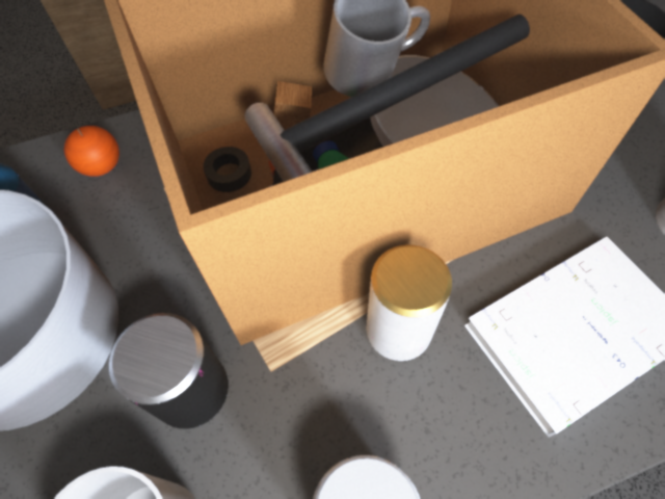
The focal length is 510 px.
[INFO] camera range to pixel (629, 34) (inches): 16.6
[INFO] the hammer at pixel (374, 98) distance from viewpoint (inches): 18.8
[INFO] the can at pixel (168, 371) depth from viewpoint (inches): 15.5
